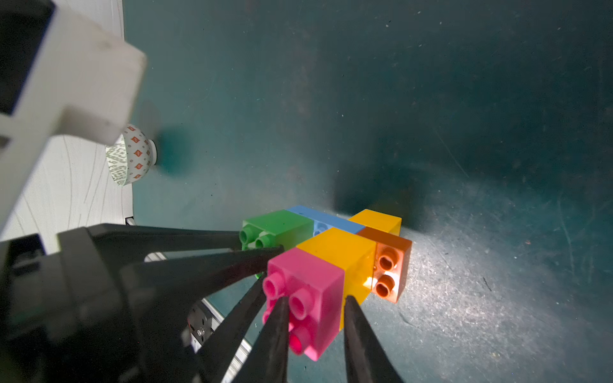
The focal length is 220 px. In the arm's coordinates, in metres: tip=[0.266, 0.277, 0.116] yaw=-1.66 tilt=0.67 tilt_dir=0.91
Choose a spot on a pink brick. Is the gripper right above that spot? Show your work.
Pink brick: at (303, 278)
Where the gripper would land: (312, 310)
Error right in the image ≈ 0.000 m
Error up in the image ≈ 0.016 m
Image right, in the arm's axes = (cos(yaw), sin(yaw)) = (cos(-1.66), sin(-1.66)) = (-0.089, -0.996)
Image up, in the arm's axes = (-sin(yaw), cos(yaw)) = (0.996, -0.089)
Move = error right × image right + error up × image up = 0.000 × (-0.089, -0.996) + 0.016 × (0.996, -0.089) = (0.016, -0.001) m
Target = tip + move = (0.266, 0.277) + (0.016, -0.001) = (0.282, 0.276) m
Distance to move = √(0.016² + (-0.001)²) = 0.016 m
Lined up (within 0.02 m)? 0.016 < 0.02, so yes
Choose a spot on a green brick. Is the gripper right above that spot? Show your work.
Green brick: at (282, 228)
Where the gripper would land: (312, 310)
Error right in the image ≈ -0.046 m
Error up in the image ≈ 0.019 m
Image right, in the arm's axes = (cos(yaw), sin(yaw)) = (cos(-1.66), sin(-1.66)) = (-0.089, -0.996)
Image up, in the arm's axes = (-sin(yaw), cos(yaw)) = (0.996, -0.089)
Move = error right × image right + error up × image up = -0.046 × (-0.089, -0.996) + 0.019 × (0.996, -0.089) = (0.023, 0.044) m
Target = tip + move = (0.266, 0.277) + (0.023, 0.044) = (0.289, 0.321) m
Distance to move = √(0.023² + 0.044²) = 0.050 m
Lined up (within 0.02 m)? 0.050 ≥ 0.02, so no
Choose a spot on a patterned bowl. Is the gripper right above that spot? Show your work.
Patterned bowl: at (132, 154)
Where the gripper would land: (312, 310)
Error right in the image ≈ -0.430 m
Error up in the image ≈ 0.068 m
Image right, in the arm's axes = (cos(yaw), sin(yaw)) = (cos(-1.66), sin(-1.66)) = (-0.089, -0.996)
Image up, in the arm's axes = (-sin(yaw), cos(yaw)) = (0.996, -0.089)
Move = error right × image right + error up × image up = -0.430 × (-0.089, -0.996) + 0.068 × (0.996, -0.089) = (0.106, 0.422) m
Target = tip + move = (0.266, 0.277) + (0.106, 0.422) = (0.372, 0.699) m
Distance to move = √(0.106² + 0.422²) = 0.435 m
Lined up (within 0.02 m)? 0.435 ≥ 0.02, so no
